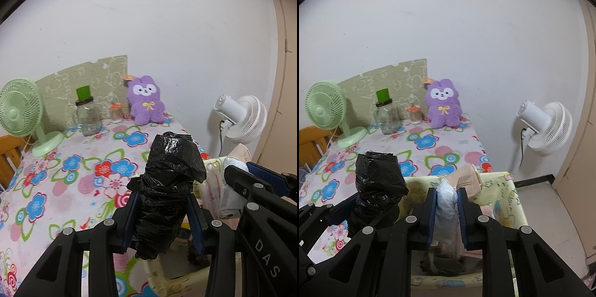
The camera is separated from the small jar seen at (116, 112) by 538 mm.
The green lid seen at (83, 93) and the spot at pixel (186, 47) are 490 mm apart.
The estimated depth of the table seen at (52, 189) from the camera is 299 mm.
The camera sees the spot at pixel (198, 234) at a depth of 66 mm.
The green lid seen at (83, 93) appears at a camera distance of 431 mm.
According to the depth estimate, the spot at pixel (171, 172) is 92 mm from the camera.
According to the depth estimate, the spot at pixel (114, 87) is 568 mm from the camera.
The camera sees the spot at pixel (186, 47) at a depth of 519 mm.
